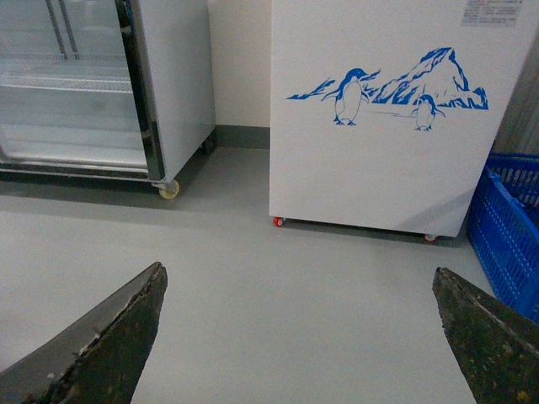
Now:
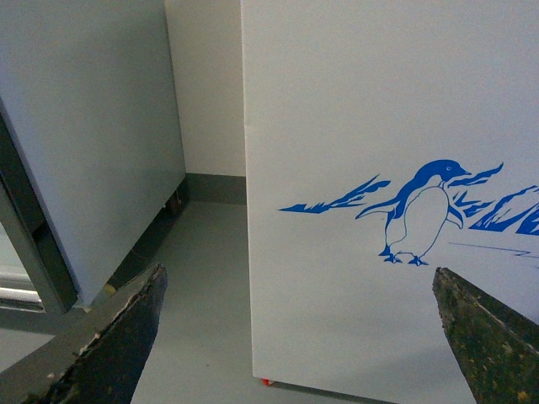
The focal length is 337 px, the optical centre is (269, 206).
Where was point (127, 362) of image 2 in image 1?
on the gripper
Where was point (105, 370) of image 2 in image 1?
on the gripper
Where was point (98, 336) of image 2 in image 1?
on the gripper
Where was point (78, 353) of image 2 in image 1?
on the gripper
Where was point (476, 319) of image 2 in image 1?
on the gripper
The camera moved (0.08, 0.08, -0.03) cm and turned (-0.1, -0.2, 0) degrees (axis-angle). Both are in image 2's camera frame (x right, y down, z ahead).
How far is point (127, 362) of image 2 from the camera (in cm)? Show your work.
In image 1: it moves with the camera, so can't triangulate
Depth ~ 7.9 cm
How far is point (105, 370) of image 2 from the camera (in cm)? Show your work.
In image 1: it moves with the camera, so can't triangulate
Depth ~ 7.0 cm
